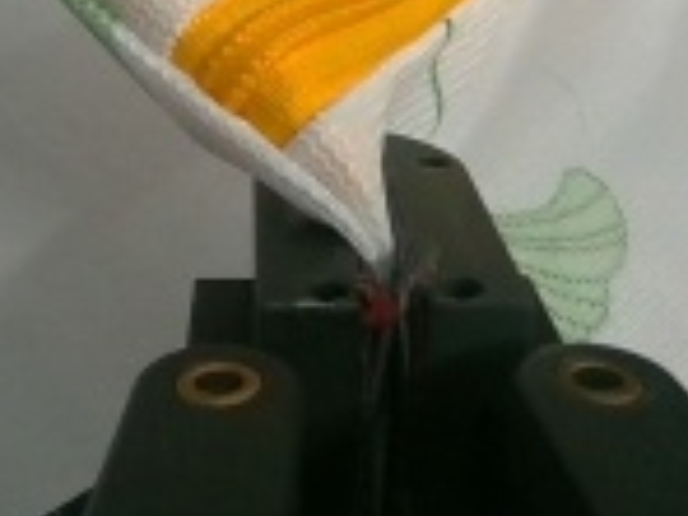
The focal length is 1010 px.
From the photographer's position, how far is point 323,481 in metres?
0.084

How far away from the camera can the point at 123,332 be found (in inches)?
5.59

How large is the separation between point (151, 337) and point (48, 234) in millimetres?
20

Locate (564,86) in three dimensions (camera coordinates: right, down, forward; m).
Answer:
(0.044, -0.035, 0.208)

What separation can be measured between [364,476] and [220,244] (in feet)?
0.243

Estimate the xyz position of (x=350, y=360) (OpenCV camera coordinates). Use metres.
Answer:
(0.000, 0.008, 0.083)

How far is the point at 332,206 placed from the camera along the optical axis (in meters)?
0.097

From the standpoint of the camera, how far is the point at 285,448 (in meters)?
0.068

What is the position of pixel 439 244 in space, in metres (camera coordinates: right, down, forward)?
(0.008, -0.001, 0.093)

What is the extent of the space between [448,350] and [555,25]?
148mm

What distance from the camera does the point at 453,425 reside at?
3.30 inches

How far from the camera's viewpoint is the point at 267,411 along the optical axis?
71mm

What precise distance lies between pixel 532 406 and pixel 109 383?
81 millimetres

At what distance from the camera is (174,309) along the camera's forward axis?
0.143 meters

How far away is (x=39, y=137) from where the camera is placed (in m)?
0.142

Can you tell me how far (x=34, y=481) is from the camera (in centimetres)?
12.9
